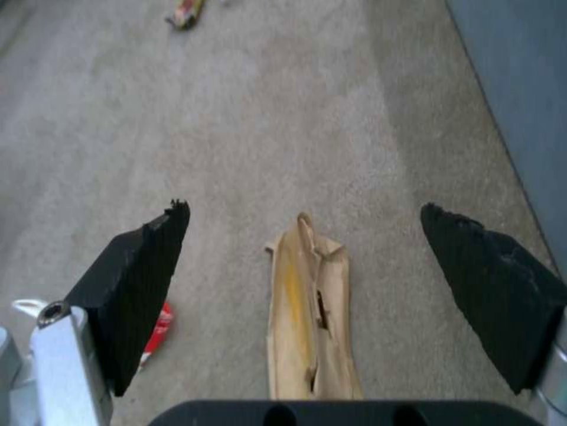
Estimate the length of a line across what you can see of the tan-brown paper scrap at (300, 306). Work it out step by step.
True span ≈ 8.2 cm
Edges: (269, 308), (349, 305)
Span in pixels = sqrt((349 - 269)^2 + (308 - 305)^2) = 80 px
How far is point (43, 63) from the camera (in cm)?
72.4
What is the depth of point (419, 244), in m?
0.321
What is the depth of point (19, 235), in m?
0.472
